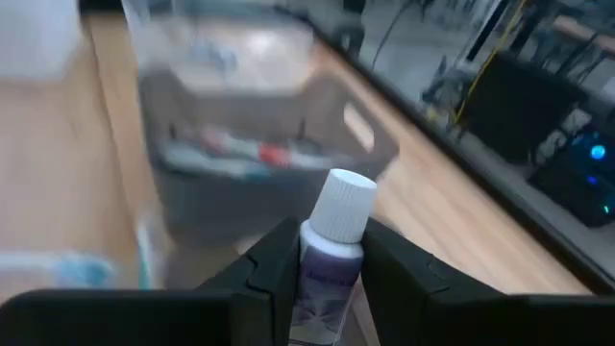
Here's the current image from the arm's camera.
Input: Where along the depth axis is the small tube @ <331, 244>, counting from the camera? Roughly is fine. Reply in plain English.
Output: The range from the camera to the small tube @ <331, 244> is 88 mm.
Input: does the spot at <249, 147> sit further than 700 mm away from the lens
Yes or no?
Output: No
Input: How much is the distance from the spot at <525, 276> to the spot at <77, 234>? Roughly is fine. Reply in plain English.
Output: A straight line from the spot at <525, 276> to the spot at <77, 234> would be 399 mm long.
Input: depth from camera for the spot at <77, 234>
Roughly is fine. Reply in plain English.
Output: The spot at <77, 234> lies at roughly 224 mm from the camera.
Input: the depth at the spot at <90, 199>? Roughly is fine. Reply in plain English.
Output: The spot at <90, 199> is at a depth of 246 mm.
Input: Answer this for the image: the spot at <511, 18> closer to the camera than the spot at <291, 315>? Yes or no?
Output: No
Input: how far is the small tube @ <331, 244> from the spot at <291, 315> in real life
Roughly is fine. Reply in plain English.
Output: A string stretched from the spot at <291, 315> to the small tube @ <331, 244> would measure 27 mm.
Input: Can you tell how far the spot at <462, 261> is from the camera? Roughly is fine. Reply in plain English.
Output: The image puts the spot at <462, 261> at a depth of 302 mm.
